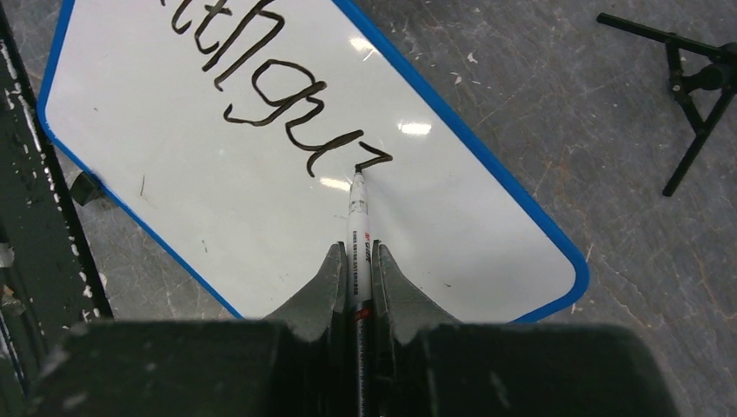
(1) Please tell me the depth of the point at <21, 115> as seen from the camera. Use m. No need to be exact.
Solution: 0.28 meters
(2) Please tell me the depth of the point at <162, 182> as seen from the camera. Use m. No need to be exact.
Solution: 0.24 meters
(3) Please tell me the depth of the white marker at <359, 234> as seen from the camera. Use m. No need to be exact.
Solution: 0.15 meters
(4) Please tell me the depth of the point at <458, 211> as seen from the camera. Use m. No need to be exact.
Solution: 0.18 meters
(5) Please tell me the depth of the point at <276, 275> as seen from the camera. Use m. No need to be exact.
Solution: 0.24 meters
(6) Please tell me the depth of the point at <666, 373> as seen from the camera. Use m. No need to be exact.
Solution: 0.37 meters
